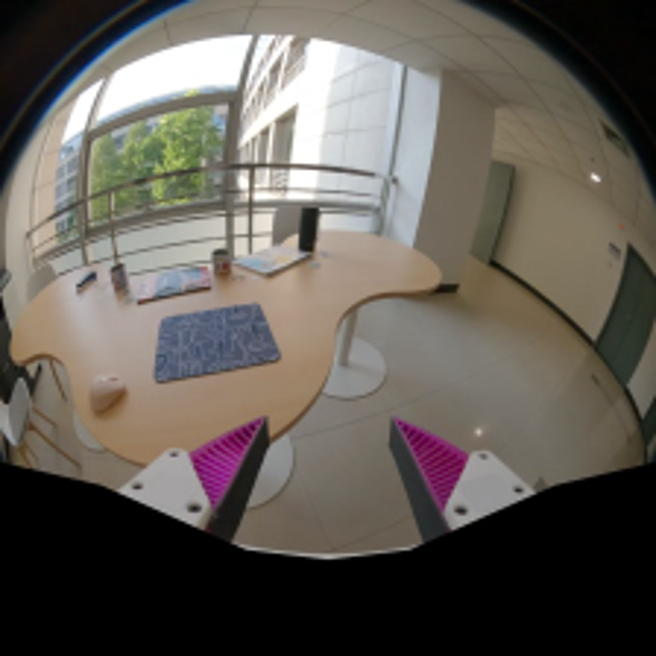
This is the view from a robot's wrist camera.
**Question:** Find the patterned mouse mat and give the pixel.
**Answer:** [215, 344]

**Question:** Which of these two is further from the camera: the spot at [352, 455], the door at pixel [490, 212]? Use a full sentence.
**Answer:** Comparing how far the spot at [352, 455] and the door at pixel [490, 212] are from the camera, the farther is the door at pixel [490, 212].

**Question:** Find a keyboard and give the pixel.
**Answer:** I don't see a keyboard.

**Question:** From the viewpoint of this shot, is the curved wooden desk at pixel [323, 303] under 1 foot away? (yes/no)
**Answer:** No

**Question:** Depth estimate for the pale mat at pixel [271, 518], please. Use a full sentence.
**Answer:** I'd need a view that shows the pale mat, and this one doesn't.

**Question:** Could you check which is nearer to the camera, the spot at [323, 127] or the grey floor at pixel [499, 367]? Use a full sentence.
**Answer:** The spot at [323, 127] and the grey floor at pixel [499, 367] differ in depth, and the closer of them is the grey floor at pixel [499, 367].

